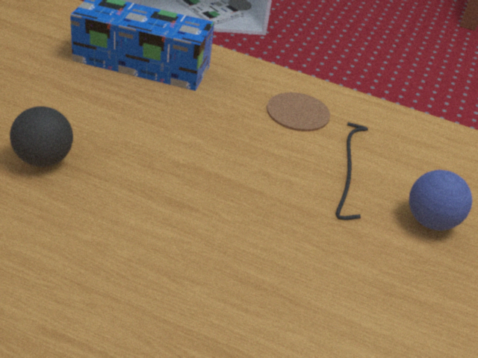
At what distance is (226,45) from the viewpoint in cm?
238.3

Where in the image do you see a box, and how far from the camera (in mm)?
(142, 42), 837 mm

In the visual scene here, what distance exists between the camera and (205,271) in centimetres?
62.5

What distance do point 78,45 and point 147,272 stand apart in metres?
0.391

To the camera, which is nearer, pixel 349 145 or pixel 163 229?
pixel 163 229

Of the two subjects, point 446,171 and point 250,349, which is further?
point 446,171

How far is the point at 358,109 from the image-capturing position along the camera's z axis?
0.882 meters

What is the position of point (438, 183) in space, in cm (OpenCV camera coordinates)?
(21.1, 0.5, 67.5)

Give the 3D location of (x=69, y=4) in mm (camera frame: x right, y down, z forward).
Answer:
(-269, -276, 1007)

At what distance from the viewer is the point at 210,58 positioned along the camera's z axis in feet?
2.972

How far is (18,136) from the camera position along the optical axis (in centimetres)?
66.9

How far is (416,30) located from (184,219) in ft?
7.403

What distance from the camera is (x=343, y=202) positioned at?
2.368ft

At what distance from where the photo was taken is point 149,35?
82.8cm

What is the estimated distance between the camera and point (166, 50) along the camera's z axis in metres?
0.836

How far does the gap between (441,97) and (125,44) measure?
169.5 cm

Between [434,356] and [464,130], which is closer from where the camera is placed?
[434,356]

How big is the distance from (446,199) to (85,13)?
0.515 meters
